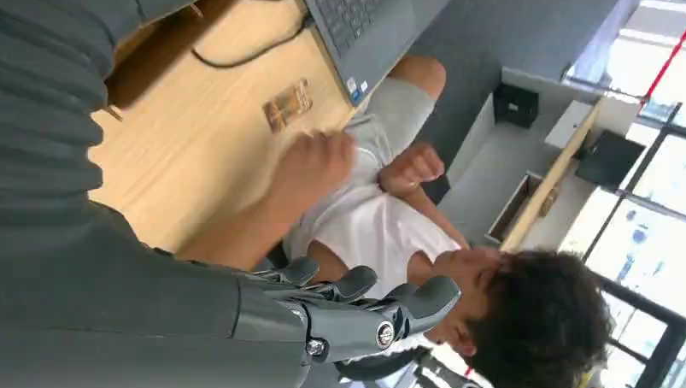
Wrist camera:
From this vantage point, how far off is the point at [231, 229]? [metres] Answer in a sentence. The range from the camera to the point at [231, 229] is 0.521 m.
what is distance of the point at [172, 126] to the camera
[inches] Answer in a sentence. The depth of the point at [172, 126] is 17.7 in.
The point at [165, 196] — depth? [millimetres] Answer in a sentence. The depth of the point at [165, 196] is 484 mm.
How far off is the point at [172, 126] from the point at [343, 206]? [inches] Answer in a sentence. From the point at [343, 206] to the point at [172, 126] it is 14.8 in.
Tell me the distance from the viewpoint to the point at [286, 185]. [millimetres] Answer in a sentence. The camera sees the point at [286, 185] at a depth of 510 mm.
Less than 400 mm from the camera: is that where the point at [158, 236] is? no
